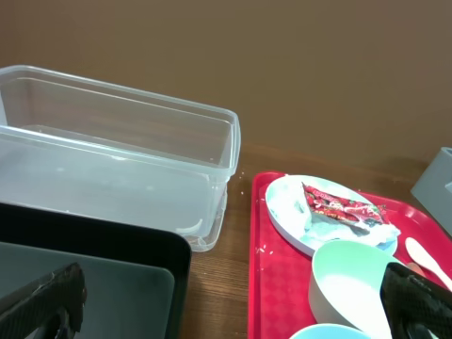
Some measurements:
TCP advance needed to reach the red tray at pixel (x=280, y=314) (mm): 129
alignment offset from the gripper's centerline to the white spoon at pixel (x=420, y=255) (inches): 9.8 to the right, 8.2 down
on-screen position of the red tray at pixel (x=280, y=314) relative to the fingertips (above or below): below
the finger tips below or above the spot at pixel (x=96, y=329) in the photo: above
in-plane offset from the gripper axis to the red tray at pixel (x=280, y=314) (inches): 1.7 to the right, 7.0 down
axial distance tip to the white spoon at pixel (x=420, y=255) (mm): 244
